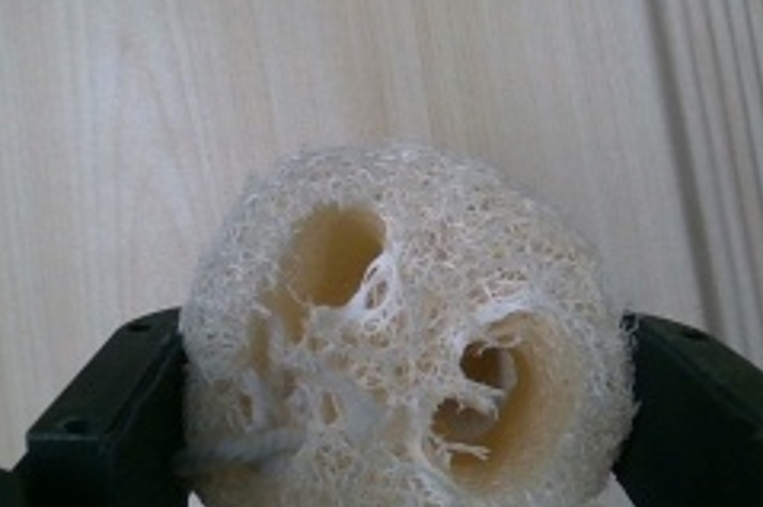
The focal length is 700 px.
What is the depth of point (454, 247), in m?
0.085
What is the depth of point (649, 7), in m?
0.178
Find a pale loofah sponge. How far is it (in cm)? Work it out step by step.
Pixel: (410, 406)
Edges: (189, 368), (627, 368)
Span in pixels = 627 - 189 = 438 px
Real span ≈ 5.6 cm
Depth = focal length * real span / span in pixels = 700 * 5.6 / 438 = 8.9 cm
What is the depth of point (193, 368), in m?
0.088
